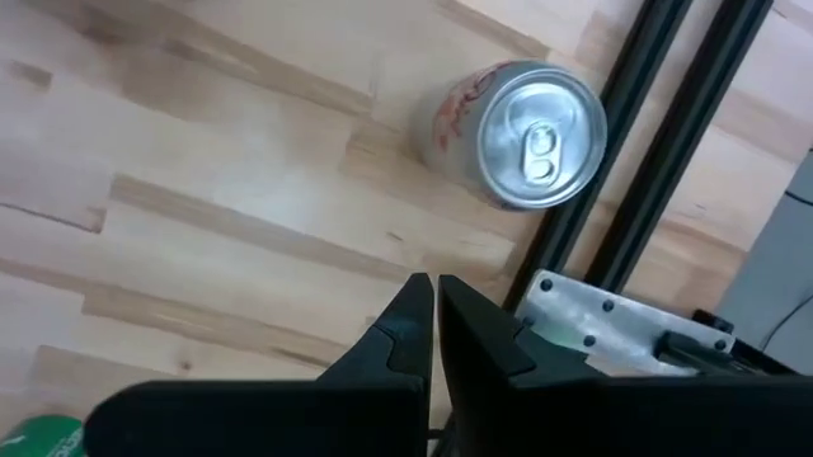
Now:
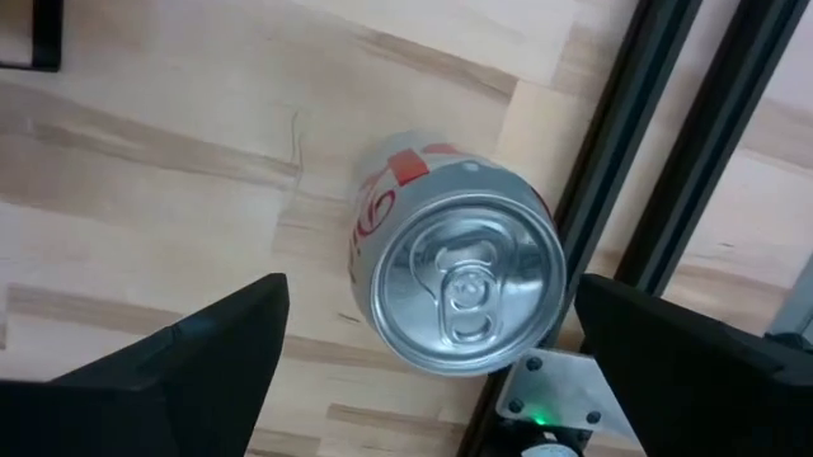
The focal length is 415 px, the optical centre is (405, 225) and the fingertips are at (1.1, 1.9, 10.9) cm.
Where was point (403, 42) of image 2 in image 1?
[467, 8]
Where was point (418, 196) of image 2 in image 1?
[517, 72]
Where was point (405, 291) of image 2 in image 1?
[499, 140]
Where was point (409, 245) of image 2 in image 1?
[505, 105]
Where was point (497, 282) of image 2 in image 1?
[560, 137]
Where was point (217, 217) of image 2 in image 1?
[300, 134]
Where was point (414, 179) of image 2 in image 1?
[508, 68]
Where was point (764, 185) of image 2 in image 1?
[729, 160]
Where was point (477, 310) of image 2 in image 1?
[546, 157]
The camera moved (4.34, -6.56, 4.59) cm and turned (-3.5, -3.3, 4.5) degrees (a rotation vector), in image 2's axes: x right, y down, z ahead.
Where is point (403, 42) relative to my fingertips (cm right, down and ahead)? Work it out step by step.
In image 1: (467, 8)
Lens distortion: small
Corrected for the turn = (467, 8) rotated by (3.5, 3.3, -4.5) degrees = (475, -33)
Disparity in y = -33 - 42 = -75 px
Pixels from centre = -33 - 225 = -258 px
Depth = (focal length * move down - pixels from centre * move ahead) / disparity = (415 * (-6.56) - (-258) * 4.59) / (-75) = (-2722.4 - (-1184.22)) / (-75) = -1538.18 / (-75) = 20.5 cm
Right of the camera = (x - centre x) * depth / focal length = (403 - 405) * 20.5 / 415 = -0.1 cm
Down from the camera = (y - centre y) * depth / focal length = (42 - 225) * 20.5 / 415 = -9.0 cm
Offset = (right, down, depth) - fingertips = (-0.1, -9.0, 20.5) - (1.1, 1.9, 10.9) = (-1.2, -10.9, 9.6) cm
Between the fingers? no
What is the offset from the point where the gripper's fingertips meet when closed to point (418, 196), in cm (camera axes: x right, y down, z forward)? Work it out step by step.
In image 1: (517, 72)
Lens distortion: small
Corrected for the turn = (517, 72) rotated by (3.5, 3.3, -4.5) degrees = (532, 30)
Disparity in y = 30 - 196 = -166 px
Pixels from centre = 30 - 225 = -195 px
Depth = (focal length * move down - pixels from centre * move ahead) / disparity = (415 * (-6.56) - (-195) * 4.59) / (-166) = (-2722.4 - (-895.05)) / (-166) = -1827.35 / (-166) = 11.0 cm
Right of the camera = (x - centre x) * depth / focal length = (418 - 405) * 11.0 / 415 = 0.3 cm
Down from the camera = (y - centre y) * depth / focal length = (196 - 225) * 11.0 / 415 = -0.8 cm
Offset = (right, down, depth) - fingertips = (0.3, -0.8, 11.0) - (1.1, 1.9, 10.9) = (-0.8, -2.7, 0.1) cm
Between the fingers? no
